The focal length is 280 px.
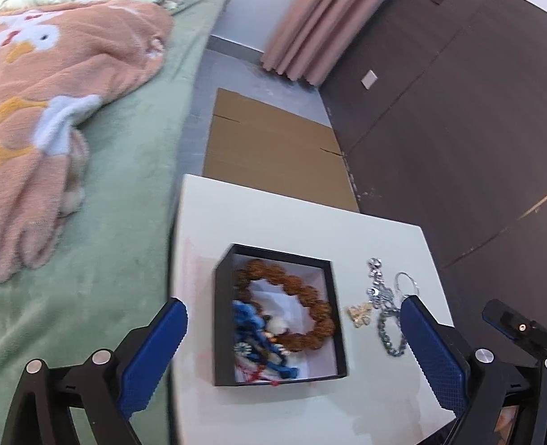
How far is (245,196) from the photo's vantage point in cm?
34.4

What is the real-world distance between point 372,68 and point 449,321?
1337 mm

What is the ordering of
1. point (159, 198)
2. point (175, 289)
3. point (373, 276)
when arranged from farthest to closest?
point (373, 276), point (159, 198), point (175, 289)

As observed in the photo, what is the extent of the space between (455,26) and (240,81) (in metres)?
1.136

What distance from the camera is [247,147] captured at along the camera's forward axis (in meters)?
1.098

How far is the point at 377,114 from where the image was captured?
3.845 feet

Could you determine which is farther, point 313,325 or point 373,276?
point 373,276

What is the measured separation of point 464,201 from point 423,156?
261 mm

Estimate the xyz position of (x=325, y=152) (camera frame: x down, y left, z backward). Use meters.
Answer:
(-0.354, -0.257, -1.337)

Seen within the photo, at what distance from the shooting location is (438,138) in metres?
0.849

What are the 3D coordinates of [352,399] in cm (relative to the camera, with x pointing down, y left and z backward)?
(19.9, -8.5, -25.3)

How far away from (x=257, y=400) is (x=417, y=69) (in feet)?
4.249

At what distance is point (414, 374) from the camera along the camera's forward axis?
12.00 inches

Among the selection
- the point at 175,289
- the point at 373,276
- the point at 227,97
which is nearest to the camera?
the point at 175,289

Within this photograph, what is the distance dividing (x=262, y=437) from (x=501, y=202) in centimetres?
83.3

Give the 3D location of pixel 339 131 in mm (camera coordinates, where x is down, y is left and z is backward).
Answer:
(-508, -360, -1445)

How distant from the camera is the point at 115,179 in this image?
275 mm

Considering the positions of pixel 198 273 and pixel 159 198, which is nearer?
pixel 198 273

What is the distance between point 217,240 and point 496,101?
3.133 feet

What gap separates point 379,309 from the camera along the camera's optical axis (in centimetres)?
34.6

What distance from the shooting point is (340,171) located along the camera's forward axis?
4.274ft

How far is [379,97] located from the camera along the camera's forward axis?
1176 millimetres

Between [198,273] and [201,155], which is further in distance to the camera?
[201,155]
